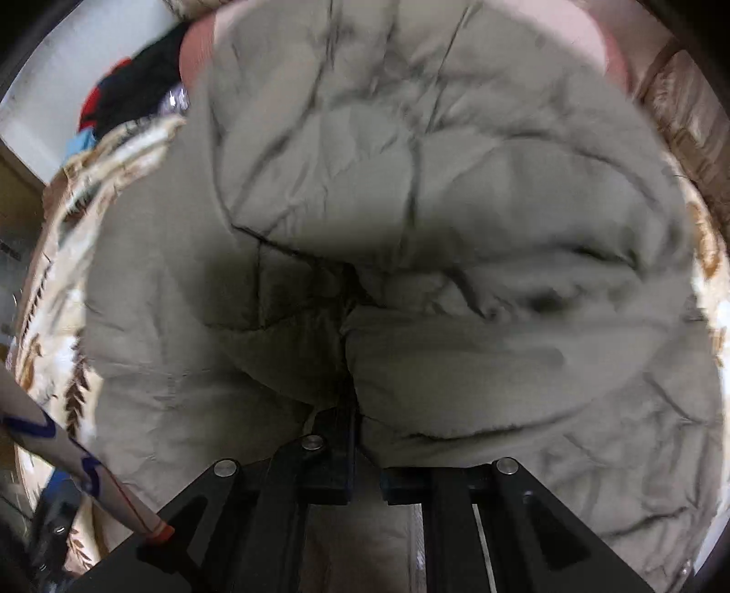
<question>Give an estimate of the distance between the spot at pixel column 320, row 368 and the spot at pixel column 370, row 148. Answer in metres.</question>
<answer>About 0.106 m.</answer>
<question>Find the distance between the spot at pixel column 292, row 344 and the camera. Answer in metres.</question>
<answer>About 0.118 m.</answer>
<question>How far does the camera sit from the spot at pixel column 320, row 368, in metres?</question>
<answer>About 0.112 m.</answer>
